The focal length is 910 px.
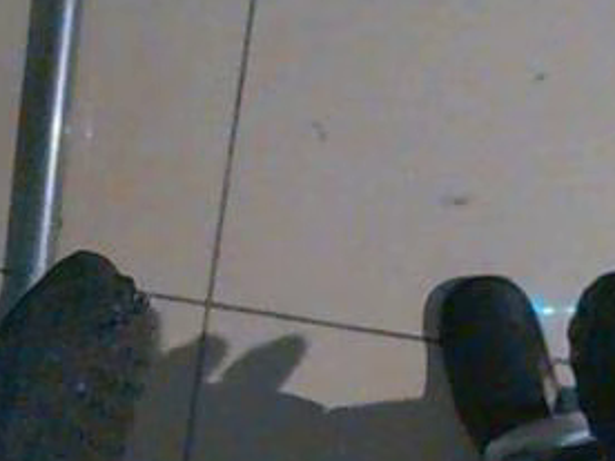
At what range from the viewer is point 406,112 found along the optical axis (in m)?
0.64

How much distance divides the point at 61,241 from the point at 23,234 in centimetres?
2.9

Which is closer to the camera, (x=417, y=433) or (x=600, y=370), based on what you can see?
(x=600, y=370)

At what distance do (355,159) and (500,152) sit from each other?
101 mm

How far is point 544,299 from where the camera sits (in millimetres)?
629

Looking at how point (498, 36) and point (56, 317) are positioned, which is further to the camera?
point (498, 36)

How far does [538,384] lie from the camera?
604 mm

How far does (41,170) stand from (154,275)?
113mm

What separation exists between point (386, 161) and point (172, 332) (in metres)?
0.20

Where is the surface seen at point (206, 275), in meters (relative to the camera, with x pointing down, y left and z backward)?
(0.033, 0.075, -0.663)

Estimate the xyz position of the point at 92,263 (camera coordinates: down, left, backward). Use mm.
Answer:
(4, 24, -101)

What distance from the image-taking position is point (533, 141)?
62.4 cm

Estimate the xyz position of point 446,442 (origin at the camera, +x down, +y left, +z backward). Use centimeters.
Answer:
(15.0, -9.8, -63.8)

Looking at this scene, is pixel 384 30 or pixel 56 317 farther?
pixel 384 30

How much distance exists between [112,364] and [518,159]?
56.4cm

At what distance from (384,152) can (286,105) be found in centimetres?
7.9

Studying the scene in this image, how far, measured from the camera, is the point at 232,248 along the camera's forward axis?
2.169 ft

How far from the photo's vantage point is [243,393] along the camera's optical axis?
25.98 inches

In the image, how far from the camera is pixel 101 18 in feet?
2.19

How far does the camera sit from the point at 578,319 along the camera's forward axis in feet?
0.36

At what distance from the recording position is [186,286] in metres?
0.67
